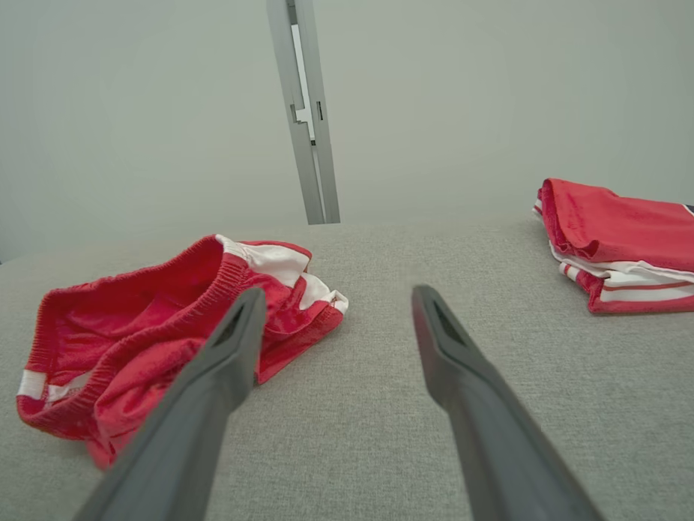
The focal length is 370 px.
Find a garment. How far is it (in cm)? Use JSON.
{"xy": [124, 324], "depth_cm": 27.3}
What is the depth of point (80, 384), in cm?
26.6
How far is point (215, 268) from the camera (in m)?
0.27
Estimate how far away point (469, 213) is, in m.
0.78
